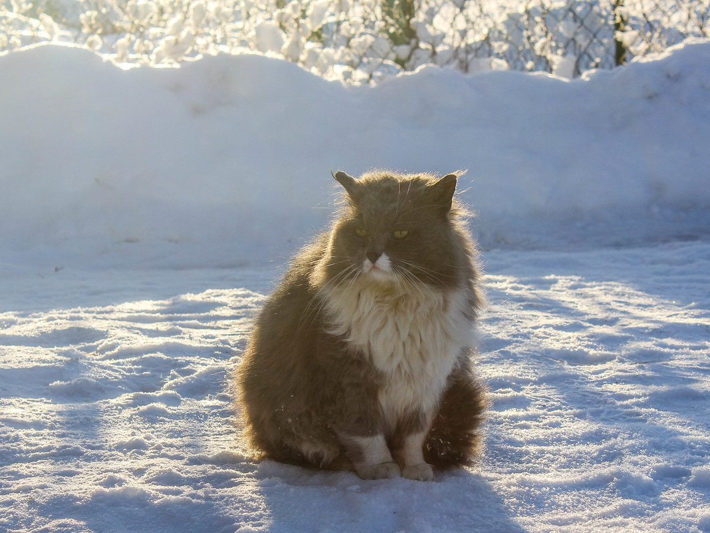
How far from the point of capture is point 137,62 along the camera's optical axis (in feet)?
26.2

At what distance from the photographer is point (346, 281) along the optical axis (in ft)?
7.06

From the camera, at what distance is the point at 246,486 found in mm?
2113

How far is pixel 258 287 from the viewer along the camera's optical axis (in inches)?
197

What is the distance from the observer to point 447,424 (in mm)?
2367

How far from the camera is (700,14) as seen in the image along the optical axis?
10.1 meters

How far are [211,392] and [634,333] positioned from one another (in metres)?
2.44

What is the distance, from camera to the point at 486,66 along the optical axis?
30.4 feet

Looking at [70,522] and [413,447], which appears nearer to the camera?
[70,522]

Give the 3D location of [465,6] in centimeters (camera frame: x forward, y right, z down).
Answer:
(954, 162, -380)

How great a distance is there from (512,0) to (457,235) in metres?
8.42

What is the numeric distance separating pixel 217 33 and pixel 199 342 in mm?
7491

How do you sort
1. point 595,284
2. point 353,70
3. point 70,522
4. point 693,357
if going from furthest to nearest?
point 353,70
point 595,284
point 693,357
point 70,522

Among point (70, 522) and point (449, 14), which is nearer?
point (70, 522)

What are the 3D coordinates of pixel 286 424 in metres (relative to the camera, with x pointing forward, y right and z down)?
(2.26, -0.24, 0.55)

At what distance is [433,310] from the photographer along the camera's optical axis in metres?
2.16

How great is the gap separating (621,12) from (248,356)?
30.3 ft

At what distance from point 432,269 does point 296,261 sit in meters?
0.64

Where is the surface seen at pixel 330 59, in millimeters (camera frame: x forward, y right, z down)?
(9127, -348, -2889)

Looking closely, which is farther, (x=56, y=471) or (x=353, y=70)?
(x=353, y=70)

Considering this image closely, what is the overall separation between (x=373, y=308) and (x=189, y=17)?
8.35 m

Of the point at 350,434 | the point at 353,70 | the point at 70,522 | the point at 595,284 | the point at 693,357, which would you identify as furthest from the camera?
the point at 353,70

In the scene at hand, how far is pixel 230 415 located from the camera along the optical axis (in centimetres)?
282
